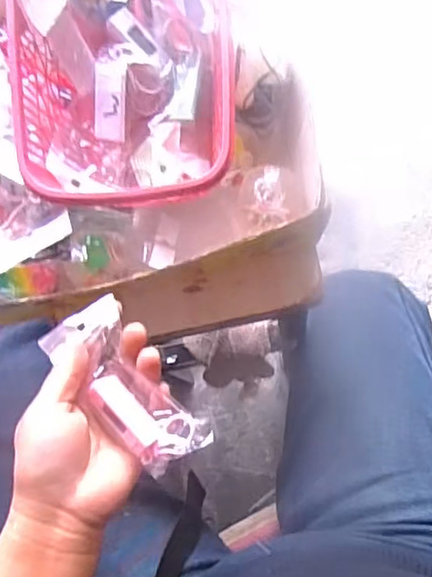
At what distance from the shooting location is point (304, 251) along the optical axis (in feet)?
1.521

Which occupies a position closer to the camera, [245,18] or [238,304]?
[238,304]

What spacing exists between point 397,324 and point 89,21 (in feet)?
1.173

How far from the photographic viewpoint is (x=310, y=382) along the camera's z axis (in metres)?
0.546

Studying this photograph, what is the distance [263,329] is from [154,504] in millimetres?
255

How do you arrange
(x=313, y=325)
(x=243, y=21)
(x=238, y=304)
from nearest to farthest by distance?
(x=238, y=304)
(x=313, y=325)
(x=243, y=21)

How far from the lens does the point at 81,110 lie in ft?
1.495

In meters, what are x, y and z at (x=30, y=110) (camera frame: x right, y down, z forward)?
(-0.124, -0.118, 0.414)

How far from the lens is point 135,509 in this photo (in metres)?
0.495

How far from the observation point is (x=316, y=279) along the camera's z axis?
1.524 ft

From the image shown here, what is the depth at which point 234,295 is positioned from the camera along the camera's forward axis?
475 millimetres

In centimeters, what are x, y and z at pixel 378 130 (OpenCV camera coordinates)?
(28.2, -26.8, 95.6)

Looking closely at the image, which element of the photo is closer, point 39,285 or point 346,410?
point 39,285

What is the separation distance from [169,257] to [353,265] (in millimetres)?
518

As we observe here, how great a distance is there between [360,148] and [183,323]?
617 millimetres

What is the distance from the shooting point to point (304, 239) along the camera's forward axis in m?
0.463

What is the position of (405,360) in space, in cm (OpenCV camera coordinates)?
(18.0, 6.8, 50.0)

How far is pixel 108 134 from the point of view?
444 millimetres

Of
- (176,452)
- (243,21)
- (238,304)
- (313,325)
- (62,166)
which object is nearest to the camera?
(176,452)

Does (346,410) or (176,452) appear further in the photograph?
(346,410)

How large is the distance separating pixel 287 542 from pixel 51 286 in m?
0.269

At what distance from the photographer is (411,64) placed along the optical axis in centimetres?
95.7

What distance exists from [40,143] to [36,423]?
199 mm
